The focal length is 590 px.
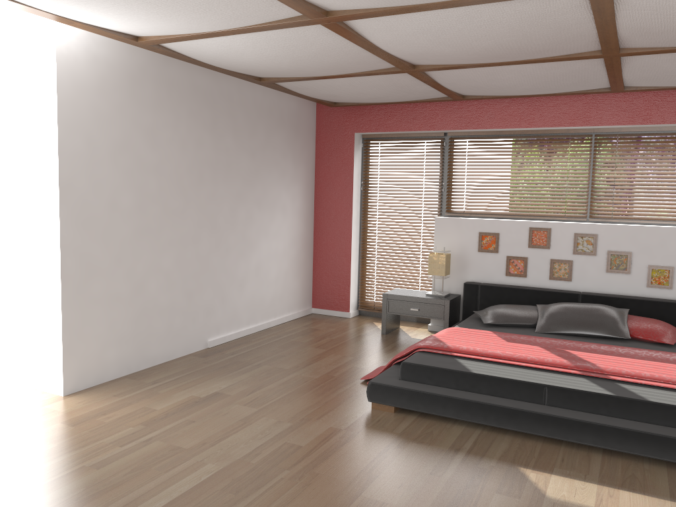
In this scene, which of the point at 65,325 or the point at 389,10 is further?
the point at 65,325

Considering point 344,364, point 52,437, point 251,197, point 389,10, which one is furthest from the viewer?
point 251,197

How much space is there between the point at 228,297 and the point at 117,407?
1.86m

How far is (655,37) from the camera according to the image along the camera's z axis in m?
3.37

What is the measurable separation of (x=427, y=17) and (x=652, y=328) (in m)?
3.12

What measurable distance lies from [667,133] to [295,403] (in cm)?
414

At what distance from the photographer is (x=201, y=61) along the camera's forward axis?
4341 millimetres

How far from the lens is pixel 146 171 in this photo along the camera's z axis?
4486mm

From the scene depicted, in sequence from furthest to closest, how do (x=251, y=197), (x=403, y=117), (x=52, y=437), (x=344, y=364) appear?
1. (x=403, y=117)
2. (x=251, y=197)
3. (x=344, y=364)
4. (x=52, y=437)

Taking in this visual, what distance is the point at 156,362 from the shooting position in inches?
186

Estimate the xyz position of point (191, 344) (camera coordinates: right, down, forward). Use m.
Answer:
(-1.27, 0.79, 5.09)

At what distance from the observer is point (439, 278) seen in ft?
20.1

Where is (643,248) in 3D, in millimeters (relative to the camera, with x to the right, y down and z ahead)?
(2731, -44, 5236)

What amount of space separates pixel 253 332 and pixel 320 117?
102 inches

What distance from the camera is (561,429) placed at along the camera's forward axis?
10.9 feet

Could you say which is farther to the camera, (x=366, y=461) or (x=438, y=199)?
(x=438, y=199)

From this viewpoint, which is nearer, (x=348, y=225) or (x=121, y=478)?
(x=121, y=478)

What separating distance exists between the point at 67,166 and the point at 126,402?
161cm

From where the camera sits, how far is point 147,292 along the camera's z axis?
4586 millimetres

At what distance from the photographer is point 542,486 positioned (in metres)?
2.88

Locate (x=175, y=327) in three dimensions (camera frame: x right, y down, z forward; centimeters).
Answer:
(-136, 62, 490)

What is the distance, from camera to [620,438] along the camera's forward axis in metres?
3.18

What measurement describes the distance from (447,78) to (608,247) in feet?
7.21
